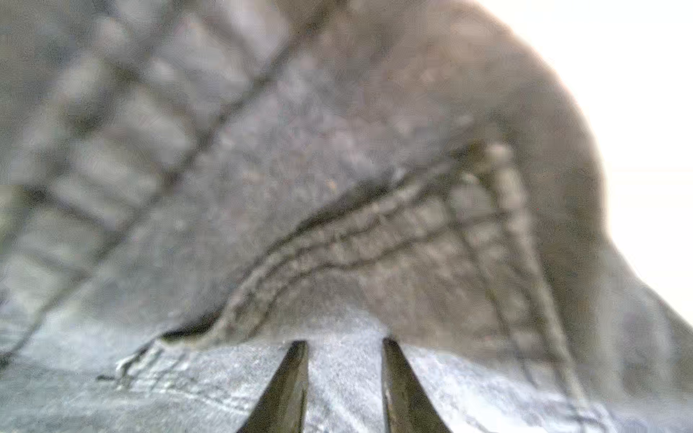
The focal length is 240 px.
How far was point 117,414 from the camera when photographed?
106mm

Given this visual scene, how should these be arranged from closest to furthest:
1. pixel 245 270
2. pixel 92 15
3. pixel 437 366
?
1. pixel 92 15
2. pixel 245 270
3. pixel 437 366

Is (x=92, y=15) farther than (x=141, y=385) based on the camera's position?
No

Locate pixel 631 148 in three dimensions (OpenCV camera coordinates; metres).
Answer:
(0.079, -0.017, 0.067)

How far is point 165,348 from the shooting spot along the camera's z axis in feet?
0.310

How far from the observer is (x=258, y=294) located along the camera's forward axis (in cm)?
8.6

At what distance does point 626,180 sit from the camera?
71mm

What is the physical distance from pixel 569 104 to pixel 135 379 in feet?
0.570

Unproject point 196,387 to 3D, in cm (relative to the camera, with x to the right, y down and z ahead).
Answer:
(-6.5, 7.0, 10.4)

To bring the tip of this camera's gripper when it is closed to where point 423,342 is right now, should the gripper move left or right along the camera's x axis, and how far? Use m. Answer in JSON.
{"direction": "right", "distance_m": 0.032}

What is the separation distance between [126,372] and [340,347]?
0.283ft

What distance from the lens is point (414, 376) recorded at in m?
0.072

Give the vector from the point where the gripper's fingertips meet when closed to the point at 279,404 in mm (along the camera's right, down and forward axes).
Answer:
(-17, -5, -31)

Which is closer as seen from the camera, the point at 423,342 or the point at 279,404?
the point at 279,404

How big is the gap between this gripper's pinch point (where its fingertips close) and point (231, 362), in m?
0.047

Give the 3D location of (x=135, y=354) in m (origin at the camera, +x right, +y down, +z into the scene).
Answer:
(-0.082, 0.051, 0.094)

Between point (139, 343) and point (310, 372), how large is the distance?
0.068m

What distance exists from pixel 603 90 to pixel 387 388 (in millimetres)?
101

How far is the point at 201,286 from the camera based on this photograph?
8.6 cm

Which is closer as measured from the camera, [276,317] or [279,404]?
[279,404]

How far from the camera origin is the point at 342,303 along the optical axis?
8.9 cm

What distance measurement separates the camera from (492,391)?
0.111m

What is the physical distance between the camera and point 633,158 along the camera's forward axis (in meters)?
0.068

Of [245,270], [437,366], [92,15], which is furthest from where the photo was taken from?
[437,366]

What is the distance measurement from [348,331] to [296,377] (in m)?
0.026

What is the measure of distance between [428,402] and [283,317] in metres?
0.053

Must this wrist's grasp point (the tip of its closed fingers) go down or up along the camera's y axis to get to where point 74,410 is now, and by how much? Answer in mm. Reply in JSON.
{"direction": "down", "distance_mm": 24}
